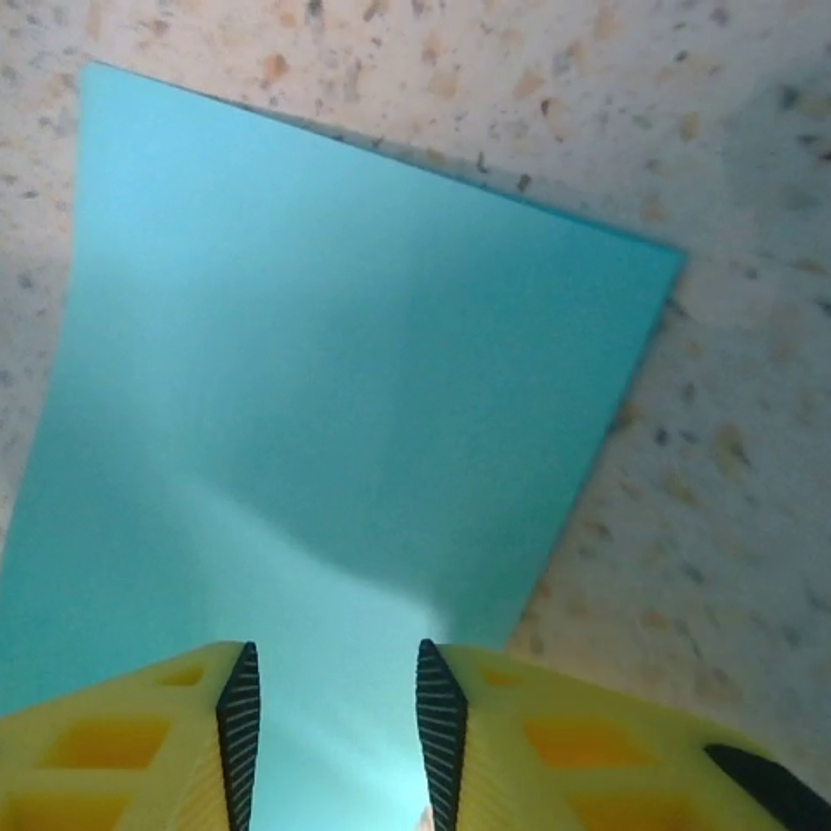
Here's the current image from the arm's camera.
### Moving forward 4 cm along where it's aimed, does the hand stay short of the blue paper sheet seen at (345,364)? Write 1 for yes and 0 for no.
0

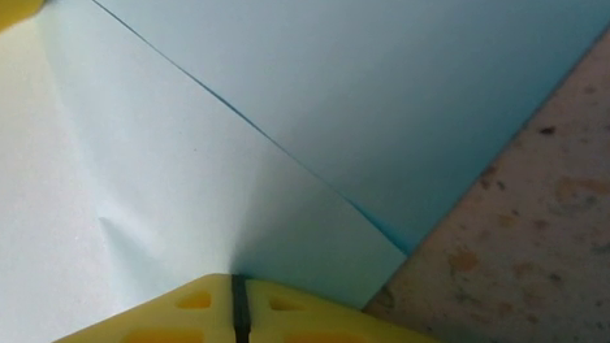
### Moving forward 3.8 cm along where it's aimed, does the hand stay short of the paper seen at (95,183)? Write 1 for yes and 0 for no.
0

